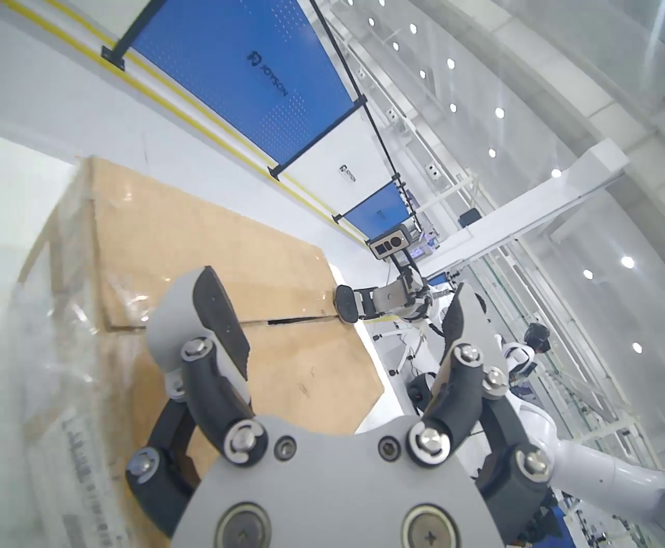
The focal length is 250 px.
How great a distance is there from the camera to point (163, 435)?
0.072 m

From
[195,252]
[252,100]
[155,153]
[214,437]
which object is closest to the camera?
[214,437]

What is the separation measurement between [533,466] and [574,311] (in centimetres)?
814.2

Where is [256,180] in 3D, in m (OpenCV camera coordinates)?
(-0.731, -0.833, 2.178)

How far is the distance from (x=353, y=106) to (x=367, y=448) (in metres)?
2.662

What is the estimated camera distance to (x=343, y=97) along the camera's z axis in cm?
210.1

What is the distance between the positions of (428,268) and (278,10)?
570.9 centimetres

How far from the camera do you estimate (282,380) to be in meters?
0.198

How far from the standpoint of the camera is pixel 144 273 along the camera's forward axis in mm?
140

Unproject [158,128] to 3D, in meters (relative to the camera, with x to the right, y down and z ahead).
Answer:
(-1.070, -0.860, 1.397)

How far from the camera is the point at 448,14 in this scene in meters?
5.741

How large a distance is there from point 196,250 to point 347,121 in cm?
258.8

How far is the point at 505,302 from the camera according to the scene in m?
6.725

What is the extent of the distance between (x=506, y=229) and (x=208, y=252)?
6610 millimetres

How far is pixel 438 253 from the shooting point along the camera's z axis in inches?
243.87

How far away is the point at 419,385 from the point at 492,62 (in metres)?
7.925

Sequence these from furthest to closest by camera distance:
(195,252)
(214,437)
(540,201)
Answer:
(540,201) > (195,252) > (214,437)

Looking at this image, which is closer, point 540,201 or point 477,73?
point 540,201

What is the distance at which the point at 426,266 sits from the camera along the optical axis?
6.290 meters

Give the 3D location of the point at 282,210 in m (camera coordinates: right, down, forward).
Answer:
(-0.544, -0.615, 2.369)

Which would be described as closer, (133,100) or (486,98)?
(133,100)

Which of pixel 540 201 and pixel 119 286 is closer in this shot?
pixel 119 286

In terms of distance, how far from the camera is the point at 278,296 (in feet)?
0.831
